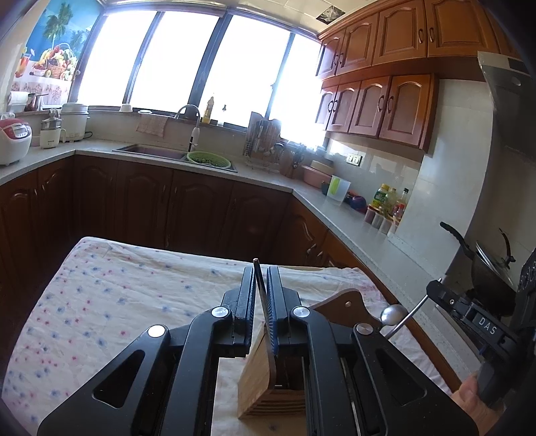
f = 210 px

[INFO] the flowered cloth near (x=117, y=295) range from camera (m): 0.274
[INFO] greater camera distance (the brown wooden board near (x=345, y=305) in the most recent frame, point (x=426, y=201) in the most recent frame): point (x=426, y=201) in the most recent frame
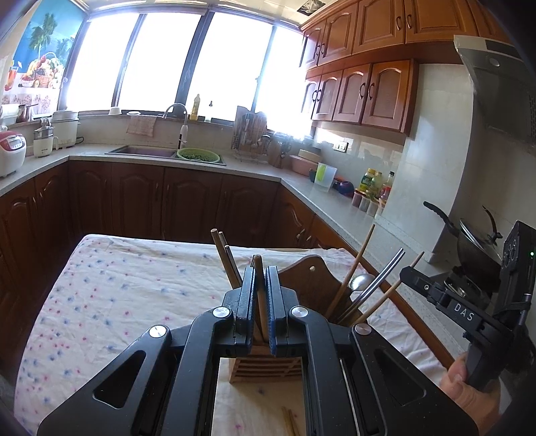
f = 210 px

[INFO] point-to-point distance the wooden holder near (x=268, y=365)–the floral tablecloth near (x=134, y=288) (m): 0.273
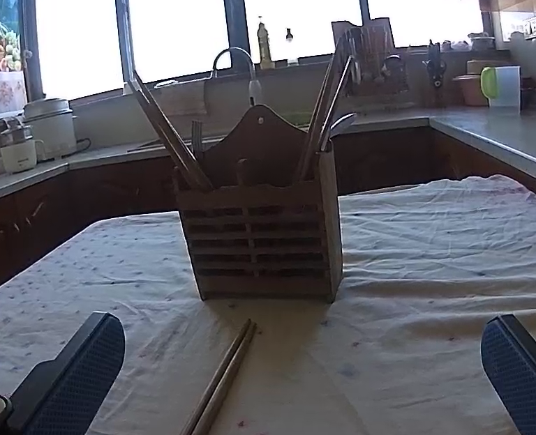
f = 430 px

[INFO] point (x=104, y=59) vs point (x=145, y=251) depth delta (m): 1.627
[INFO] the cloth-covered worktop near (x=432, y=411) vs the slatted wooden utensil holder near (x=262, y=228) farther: slatted wooden utensil holder
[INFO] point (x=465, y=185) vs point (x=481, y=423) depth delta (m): 0.450
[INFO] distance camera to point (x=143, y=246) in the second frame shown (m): 0.426
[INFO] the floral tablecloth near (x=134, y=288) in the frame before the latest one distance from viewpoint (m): 0.318
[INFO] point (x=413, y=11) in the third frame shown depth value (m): 1.906
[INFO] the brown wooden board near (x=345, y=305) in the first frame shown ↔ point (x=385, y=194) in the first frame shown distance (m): 1.155
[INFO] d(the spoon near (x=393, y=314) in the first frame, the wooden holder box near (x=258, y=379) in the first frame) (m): 0.168
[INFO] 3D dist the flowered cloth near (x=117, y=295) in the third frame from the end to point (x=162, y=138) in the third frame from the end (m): 1.469
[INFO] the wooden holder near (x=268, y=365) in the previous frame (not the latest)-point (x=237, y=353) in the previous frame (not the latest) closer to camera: point (x=237, y=353) in the previous frame (not the latest)
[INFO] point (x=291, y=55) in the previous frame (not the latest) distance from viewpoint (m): 1.538
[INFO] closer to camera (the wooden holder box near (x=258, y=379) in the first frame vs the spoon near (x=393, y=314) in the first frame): wooden holder box
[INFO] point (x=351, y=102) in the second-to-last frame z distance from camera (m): 1.018
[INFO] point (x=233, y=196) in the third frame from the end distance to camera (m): 1.188
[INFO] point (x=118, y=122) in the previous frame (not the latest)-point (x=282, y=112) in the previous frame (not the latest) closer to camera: point (x=118, y=122) in the previous frame (not the latest)
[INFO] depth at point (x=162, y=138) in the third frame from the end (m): 1.414
